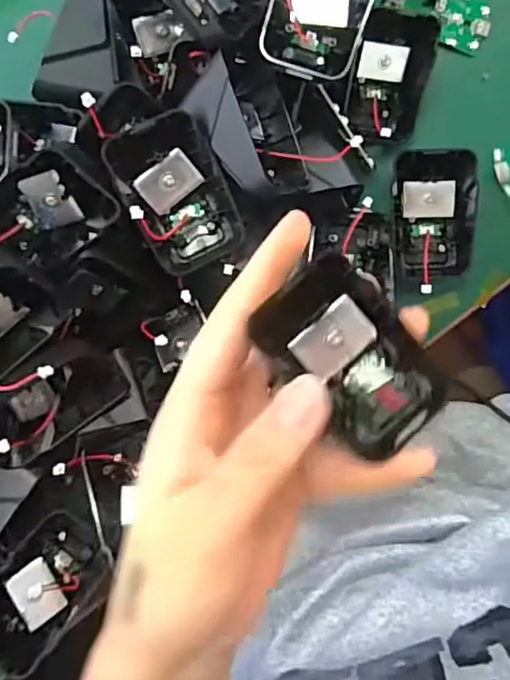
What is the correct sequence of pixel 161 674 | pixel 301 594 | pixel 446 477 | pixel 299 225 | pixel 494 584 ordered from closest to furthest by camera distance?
pixel 299 225 < pixel 161 674 < pixel 494 584 < pixel 301 594 < pixel 446 477

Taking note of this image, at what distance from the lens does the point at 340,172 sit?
0.291 meters

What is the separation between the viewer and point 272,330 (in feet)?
0.673

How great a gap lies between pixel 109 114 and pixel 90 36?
44 millimetres

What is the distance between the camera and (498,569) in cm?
32.4

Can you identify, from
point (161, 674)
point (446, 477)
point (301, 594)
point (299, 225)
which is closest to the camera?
point (299, 225)

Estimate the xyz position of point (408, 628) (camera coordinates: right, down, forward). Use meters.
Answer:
(0.078, 0.140, 0.321)

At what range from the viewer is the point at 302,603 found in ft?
1.165

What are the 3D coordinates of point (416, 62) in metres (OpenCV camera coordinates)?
(0.087, -0.149, 0.294)

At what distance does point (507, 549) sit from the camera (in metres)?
0.346

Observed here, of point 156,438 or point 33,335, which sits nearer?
point 156,438

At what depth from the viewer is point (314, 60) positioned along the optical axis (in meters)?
0.267

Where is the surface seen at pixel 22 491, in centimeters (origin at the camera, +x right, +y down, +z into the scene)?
(-11.0, 6.9, 32.0)

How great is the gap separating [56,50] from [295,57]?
121mm

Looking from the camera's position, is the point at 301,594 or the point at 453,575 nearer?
the point at 453,575

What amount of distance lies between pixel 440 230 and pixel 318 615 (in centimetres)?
22.2

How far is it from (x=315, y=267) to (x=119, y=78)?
180 millimetres

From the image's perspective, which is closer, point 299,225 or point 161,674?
point 299,225

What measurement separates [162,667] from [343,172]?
217 millimetres

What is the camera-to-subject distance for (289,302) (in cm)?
20.2

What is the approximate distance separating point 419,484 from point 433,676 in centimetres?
14.4

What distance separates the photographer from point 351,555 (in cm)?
36.6

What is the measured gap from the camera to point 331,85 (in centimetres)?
28.0
